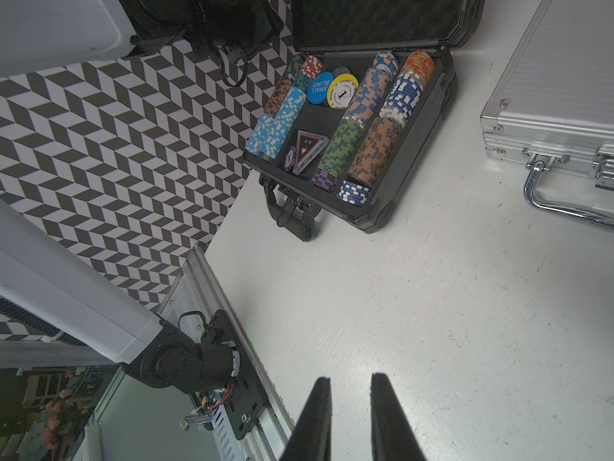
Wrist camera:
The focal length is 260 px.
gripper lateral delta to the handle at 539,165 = Right 187 millimetres.
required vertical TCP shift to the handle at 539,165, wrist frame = Up 37 millimetres.
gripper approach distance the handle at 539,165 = 171 millimetres.
